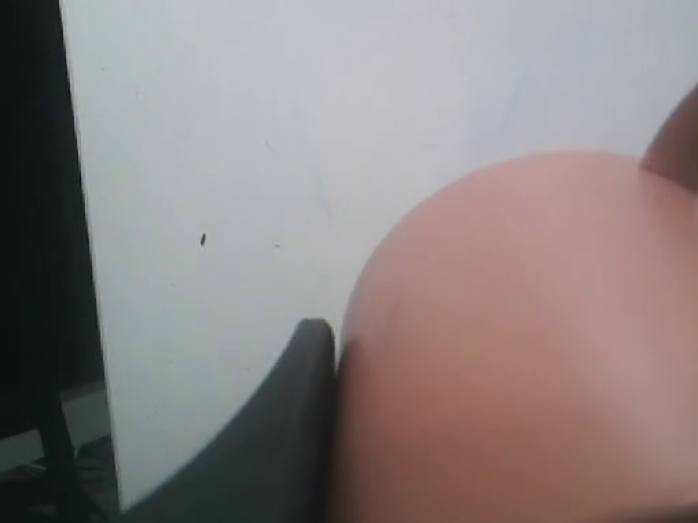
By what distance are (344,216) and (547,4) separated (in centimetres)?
10.4

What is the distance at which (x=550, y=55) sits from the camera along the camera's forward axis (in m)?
0.233

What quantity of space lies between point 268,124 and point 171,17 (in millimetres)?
54

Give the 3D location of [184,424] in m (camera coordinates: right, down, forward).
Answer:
(-0.062, 0.061, 0.263)

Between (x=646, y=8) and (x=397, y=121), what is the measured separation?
0.307 ft

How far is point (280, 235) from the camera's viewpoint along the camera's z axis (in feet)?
0.825

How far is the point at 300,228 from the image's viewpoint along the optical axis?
250 mm

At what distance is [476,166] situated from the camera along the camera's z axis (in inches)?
9.46

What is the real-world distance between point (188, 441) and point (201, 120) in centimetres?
12.1

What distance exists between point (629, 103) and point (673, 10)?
3.5cm

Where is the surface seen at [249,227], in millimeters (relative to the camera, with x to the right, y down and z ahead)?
(-37, -13, 253)

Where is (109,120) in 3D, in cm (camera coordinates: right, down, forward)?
(-9.0, -5.3, 25.5)

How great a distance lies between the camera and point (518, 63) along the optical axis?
0.771 feet

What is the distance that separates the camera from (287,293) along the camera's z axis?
253 millimetres

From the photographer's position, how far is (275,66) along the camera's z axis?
9.69 inches

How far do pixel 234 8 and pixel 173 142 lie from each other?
0.177ft

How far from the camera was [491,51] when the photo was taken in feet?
0.774

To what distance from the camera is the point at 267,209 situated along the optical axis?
251 mm
